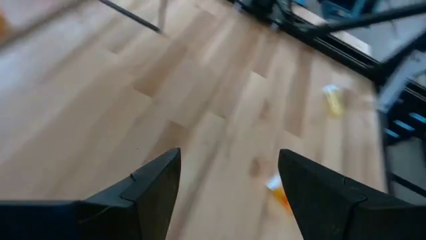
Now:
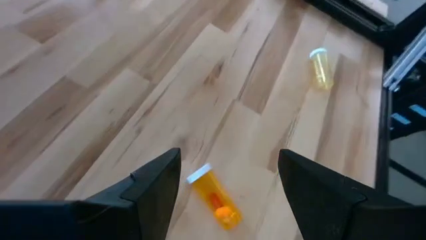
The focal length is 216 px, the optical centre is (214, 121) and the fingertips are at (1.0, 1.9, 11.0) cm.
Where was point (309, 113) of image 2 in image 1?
[331, 134]
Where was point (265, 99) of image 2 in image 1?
[301, 126]
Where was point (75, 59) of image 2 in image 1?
[173, 107]
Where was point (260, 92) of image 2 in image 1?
[296, 121]
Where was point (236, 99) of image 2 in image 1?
[282, 128]
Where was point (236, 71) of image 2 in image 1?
[277, 106]
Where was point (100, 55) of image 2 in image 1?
[188, 103]
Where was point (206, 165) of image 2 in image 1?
[276, 176]
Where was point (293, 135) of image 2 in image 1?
[324, 151]
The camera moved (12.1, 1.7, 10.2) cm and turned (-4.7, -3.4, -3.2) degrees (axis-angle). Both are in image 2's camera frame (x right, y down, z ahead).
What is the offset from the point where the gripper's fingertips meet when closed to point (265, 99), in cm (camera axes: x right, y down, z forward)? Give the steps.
Match in image 1: (301, 126)
Lens distortion: small
With the camera's turn undone = (301, 126) rotated by (4.7, 3.4, 3.2) degrees = (316, 114)
Disparity in x = 316 - 265 = 51 px
Pixels from centre = 316 - 214 = 102 px
Depth = (focal length * move right - pixels from centre * move ahead) / disparity = (216 * 12.1 - 102 * 10.2) / 51 = (2613.6 - 1040.4) / 51 = 1573.2 / 51 = 30.8 cm
Right of the camera = (x - centre x) * depth / focal length = (265 - 214) * 30.8 / 216 = 7.3 cm
Down from the camera = (y - centre y) * depth / focal length = (99 - 121) * 30.8 / 216 = -3.1 cm
Offset = (right, down, depth) - fingertips = (7.3, -3.1, 30.8) - (1.0, 1.9, 11.0) = (6.3, -5.0, 19.8) cm
Between the fingers? no
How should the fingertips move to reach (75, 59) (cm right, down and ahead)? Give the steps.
Match in image 1: (173, 107)
Lens distortion: small
With the camera's turn undone = (173, 107) rotated by (4.7, 3.4, 3.2) degrees = (187, 87)
Disparity in x = 187 - 75 = 112 px
Pixels from centre = 187 - 214 = -27 px
Depth = (focal length * move right - pixels from centre * move ahead) / disparity = (216 * 12.1 - (-27) * 10.2) / 112 = (2613.6 - (-275.4)) / 112 = 2889 / 112 = 25.8 cm
Right of the camera ≈ -16.8 cm
Down from the camera ≈ -7.6 cm
Offset = (right, down, depth) - fingertips = (-16.8, -7.6, 25.8) - (1.0, 1.9, 11.0) = (-17.8, -9.5, 14.8) cm
Between the fingers? no
